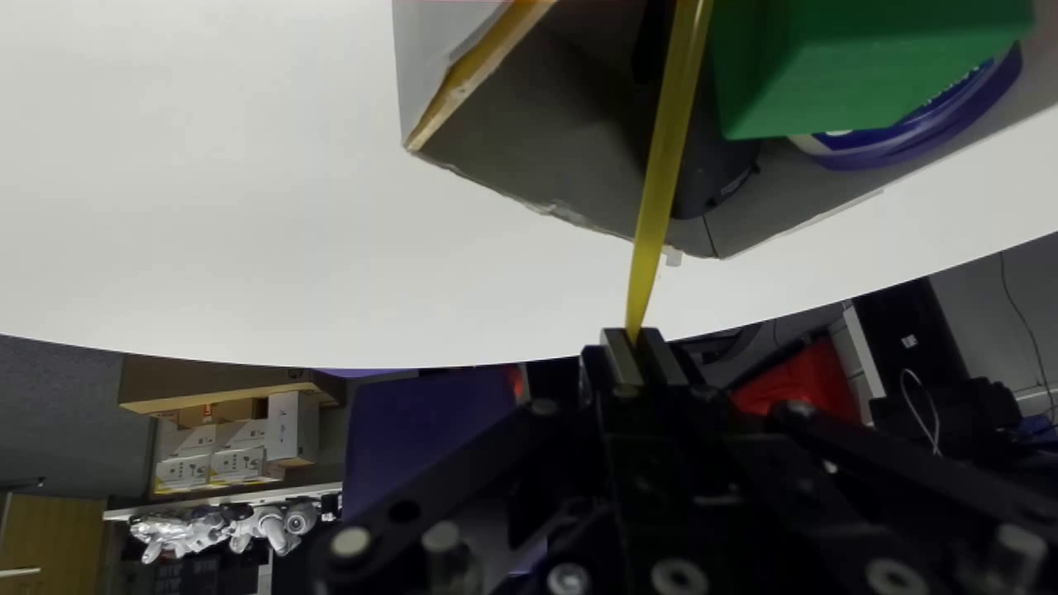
With the box near (292, 406) as reference, camera depth of the green block near (831, 64): closer.
Compared with the box near (292, 406), the green block near (831, 64) sits to the right in the photo.
the on-screen vertical direction for getting the green block near (831, 64) to the box near (292, 406) is down
